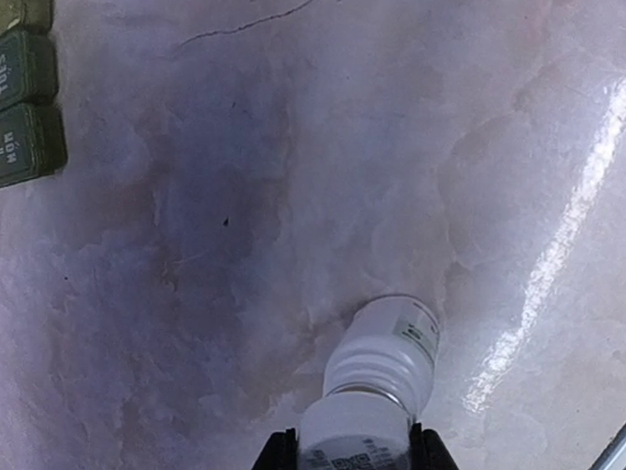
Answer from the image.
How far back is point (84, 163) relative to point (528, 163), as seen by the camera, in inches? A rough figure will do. 2 in.
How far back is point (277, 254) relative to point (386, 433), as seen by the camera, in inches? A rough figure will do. 3 in.
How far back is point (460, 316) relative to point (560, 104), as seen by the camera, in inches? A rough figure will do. 1 in.
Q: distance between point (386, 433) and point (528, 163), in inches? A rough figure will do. 3 in.
